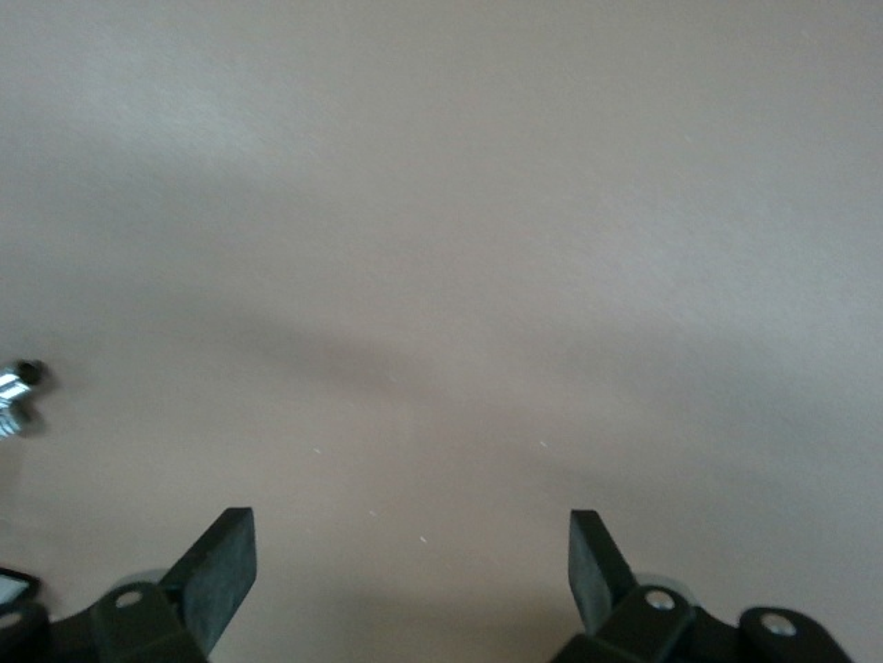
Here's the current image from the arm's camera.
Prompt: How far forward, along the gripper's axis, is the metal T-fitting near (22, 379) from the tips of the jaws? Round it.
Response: ~0.14 m

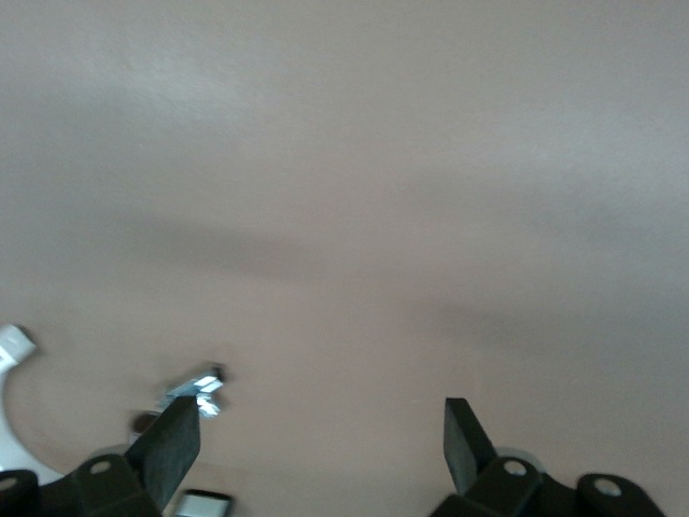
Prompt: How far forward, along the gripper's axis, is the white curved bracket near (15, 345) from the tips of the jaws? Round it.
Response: ~0.19 m

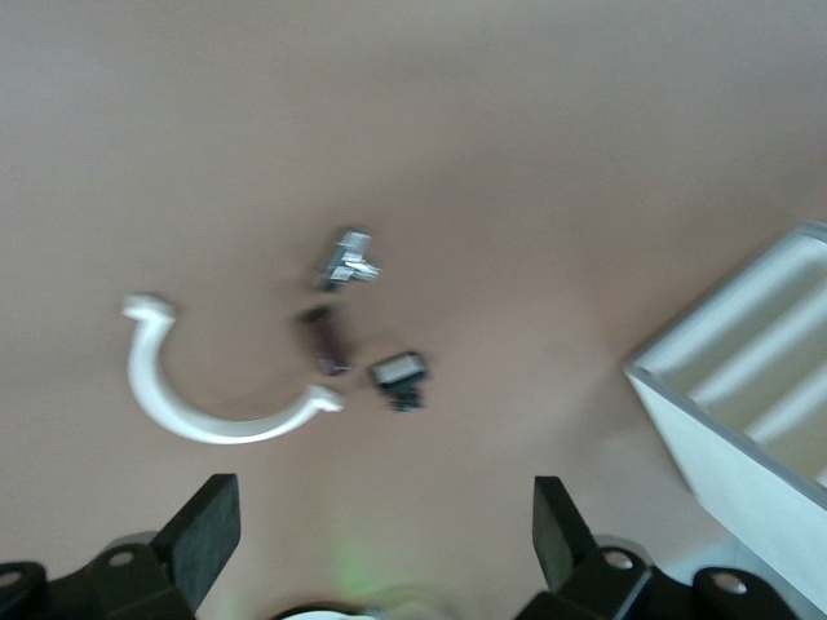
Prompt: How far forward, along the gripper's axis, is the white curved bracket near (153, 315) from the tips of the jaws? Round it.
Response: ~0.24 m

